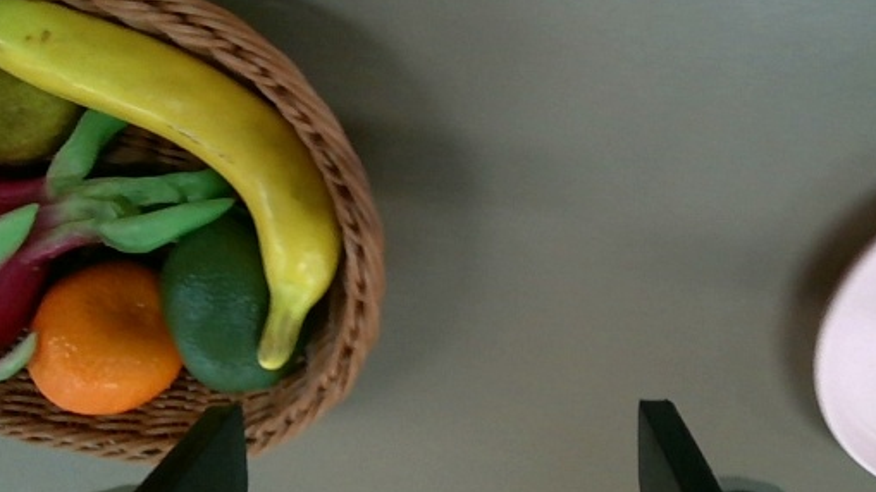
Question: Do you agree or disagree: the gripper isn't to the right of the banana in the wrist camera image.
Answer: disagree

Question: Nudging the banana so it sits nearer the image's vertical centre line means moving it which way, right or left?
Answer: right

